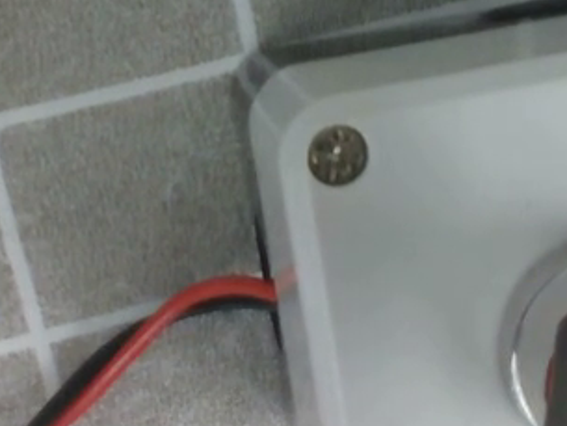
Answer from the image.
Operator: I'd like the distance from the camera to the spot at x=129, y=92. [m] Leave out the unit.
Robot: 0.19
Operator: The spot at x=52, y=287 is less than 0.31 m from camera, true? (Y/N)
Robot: Y
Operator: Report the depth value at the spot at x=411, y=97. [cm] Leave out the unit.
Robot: 13
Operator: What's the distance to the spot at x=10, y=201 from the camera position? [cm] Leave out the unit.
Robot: 19
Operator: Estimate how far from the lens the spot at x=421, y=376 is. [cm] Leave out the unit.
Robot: 13
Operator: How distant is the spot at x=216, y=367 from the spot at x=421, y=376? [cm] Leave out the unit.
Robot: 7
